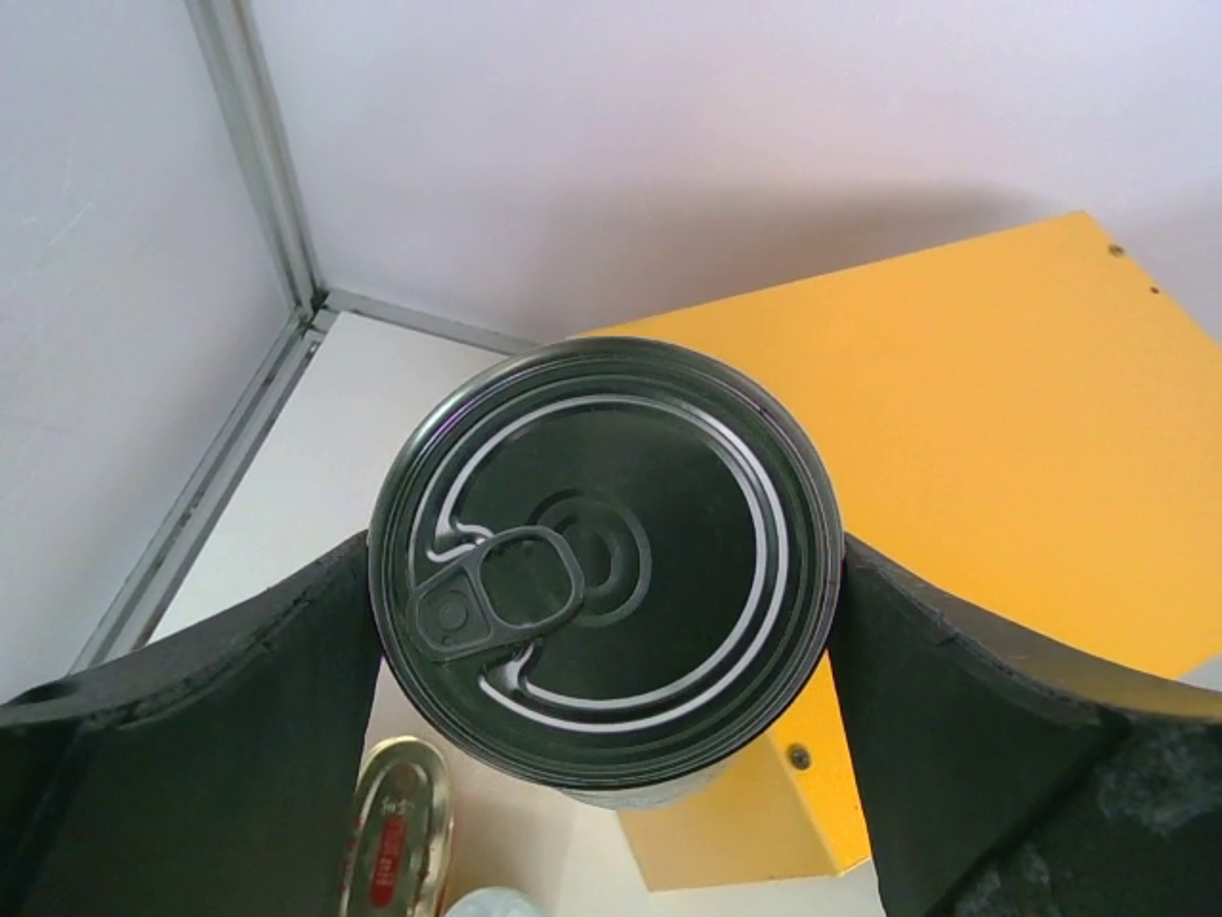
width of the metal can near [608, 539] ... 8 cm
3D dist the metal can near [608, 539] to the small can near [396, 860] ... 42 cm
